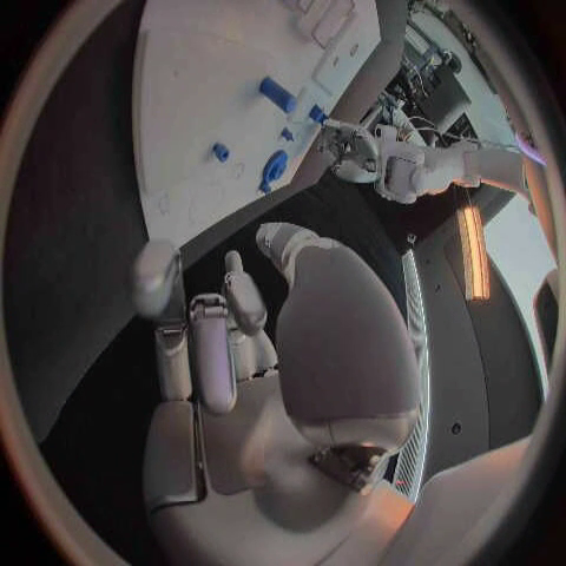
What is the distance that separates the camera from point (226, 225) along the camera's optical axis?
0.33 metres

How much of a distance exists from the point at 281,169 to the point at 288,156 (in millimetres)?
47

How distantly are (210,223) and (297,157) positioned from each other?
0.26 metres

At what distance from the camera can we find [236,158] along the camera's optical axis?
0.611 feet

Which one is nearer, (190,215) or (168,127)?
(168,127)

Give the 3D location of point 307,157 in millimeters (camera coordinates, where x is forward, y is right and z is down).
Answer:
(415, 82, -295)

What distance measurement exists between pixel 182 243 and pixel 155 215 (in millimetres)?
83

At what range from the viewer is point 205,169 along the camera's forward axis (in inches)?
6.10

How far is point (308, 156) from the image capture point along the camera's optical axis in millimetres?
410

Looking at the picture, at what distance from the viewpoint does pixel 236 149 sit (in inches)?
6.78

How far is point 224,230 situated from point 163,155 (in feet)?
0.77

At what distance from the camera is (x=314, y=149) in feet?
1.32

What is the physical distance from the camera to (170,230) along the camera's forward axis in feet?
0.56

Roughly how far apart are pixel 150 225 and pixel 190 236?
0.09 meters

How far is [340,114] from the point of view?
1.063 ft

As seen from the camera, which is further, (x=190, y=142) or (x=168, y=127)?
(x=190, y=142)

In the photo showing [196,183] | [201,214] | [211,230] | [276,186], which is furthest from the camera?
[276,186]

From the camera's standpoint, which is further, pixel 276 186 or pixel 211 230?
pixel 276 186

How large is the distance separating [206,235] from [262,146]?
163 mm

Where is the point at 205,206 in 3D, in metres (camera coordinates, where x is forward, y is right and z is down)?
(0.207, -0.106, -0.086)

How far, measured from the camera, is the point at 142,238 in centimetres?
14.3

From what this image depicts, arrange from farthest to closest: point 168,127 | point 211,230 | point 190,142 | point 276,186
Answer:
point 276,186 → point 211,230 → point 190,142 → point 168,127

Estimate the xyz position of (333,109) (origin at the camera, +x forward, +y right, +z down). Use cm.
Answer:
(27.1, 12.3, -31.6)
